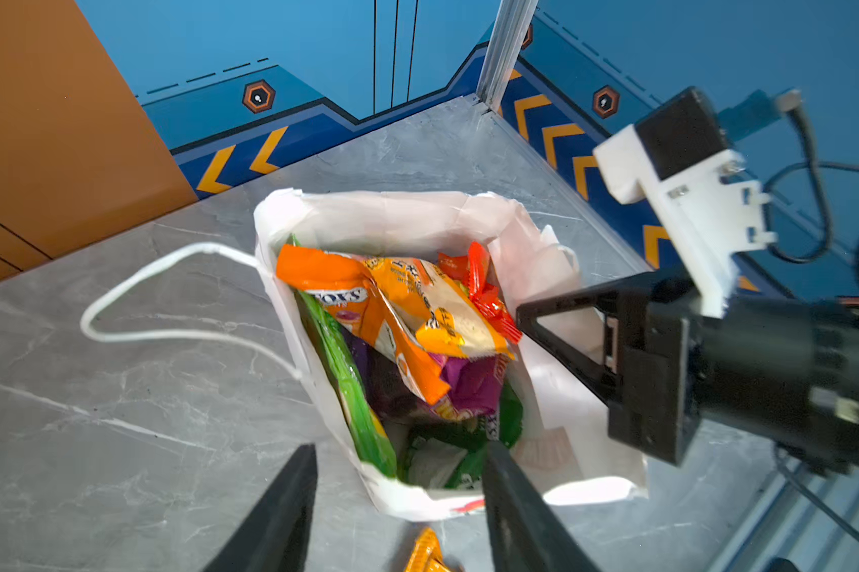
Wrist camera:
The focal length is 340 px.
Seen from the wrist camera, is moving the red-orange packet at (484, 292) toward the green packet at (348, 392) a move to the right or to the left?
left
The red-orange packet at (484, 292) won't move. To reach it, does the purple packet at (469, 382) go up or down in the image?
up
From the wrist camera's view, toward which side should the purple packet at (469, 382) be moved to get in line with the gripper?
left
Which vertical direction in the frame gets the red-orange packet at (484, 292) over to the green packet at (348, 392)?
down
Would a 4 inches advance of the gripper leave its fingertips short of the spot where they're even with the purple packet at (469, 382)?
yes
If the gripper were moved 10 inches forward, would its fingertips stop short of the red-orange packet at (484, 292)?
no
